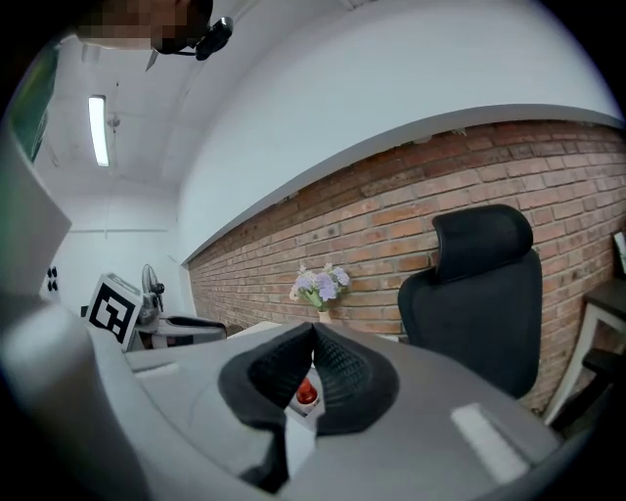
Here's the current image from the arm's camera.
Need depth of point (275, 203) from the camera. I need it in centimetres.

Estimated at 76.0 cm.

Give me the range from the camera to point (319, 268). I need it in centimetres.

I'd say 66.4 cm.

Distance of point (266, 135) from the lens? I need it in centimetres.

Depth: 65.6 cm.

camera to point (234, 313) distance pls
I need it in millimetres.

1187 mm or so.

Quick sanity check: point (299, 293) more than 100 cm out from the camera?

Nope.

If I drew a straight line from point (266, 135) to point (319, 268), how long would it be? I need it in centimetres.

Somewhere around 75.3 cm.

